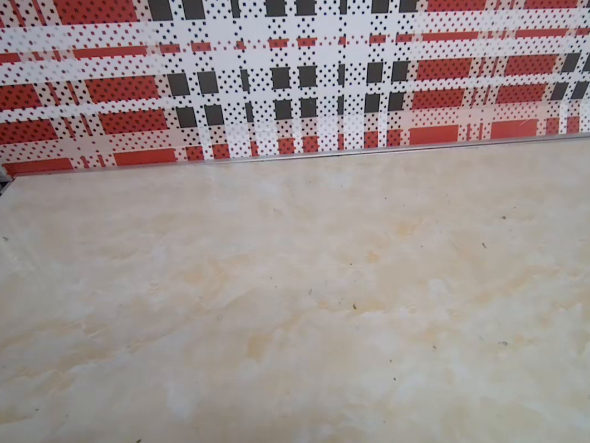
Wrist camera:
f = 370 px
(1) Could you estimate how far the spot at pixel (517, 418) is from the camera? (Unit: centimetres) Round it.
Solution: around 19 cm
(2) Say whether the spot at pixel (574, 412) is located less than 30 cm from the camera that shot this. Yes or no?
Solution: yes
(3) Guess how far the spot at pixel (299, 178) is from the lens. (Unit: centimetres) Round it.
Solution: around 41 cm
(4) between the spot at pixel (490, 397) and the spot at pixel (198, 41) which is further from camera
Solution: the spot at pixel (198, 41)
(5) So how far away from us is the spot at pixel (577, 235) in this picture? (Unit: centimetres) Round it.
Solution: around 31 cm
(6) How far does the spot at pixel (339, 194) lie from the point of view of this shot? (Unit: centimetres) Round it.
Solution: around 38 cm
